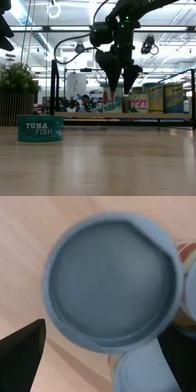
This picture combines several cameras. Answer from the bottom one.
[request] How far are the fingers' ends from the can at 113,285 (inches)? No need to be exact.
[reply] 1 in
